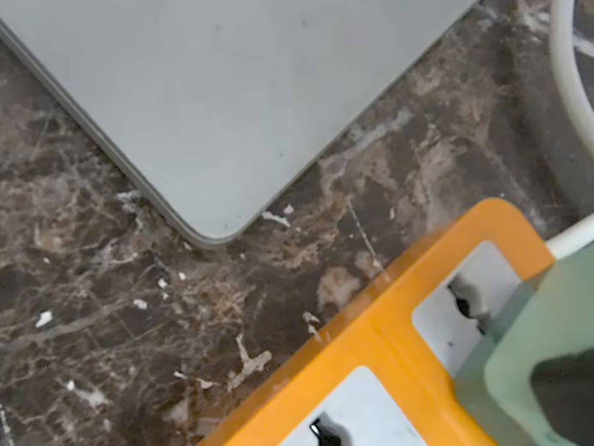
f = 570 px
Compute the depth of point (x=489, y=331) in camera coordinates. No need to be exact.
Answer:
141 millimetres
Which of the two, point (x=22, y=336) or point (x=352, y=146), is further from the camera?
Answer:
point (x=352, y=146)
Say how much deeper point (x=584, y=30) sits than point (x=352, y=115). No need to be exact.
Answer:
80 millimetres
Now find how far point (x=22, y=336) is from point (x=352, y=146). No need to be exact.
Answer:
112 millimetres
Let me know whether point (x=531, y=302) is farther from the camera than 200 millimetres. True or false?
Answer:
false
